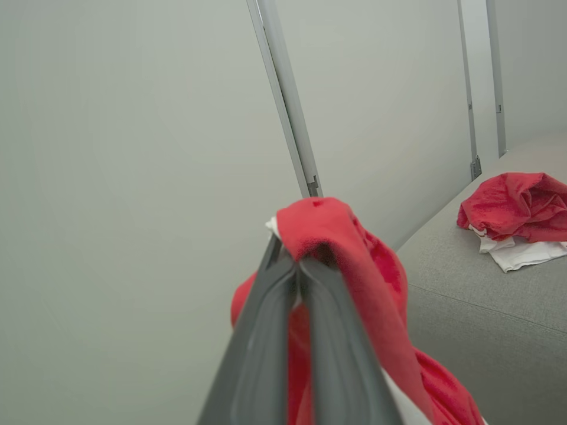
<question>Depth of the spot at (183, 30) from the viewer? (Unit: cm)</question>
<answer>53.1 cm.</answer>
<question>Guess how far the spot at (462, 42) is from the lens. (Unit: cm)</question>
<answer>123.2 cm.</answer>
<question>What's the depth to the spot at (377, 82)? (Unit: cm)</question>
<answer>88.2 cm.</answer>
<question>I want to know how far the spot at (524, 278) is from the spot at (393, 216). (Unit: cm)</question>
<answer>61.4 cm.</answer>
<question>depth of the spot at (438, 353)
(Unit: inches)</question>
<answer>18.7 in.</answer>
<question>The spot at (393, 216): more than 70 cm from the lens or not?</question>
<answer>Yes.</answer>
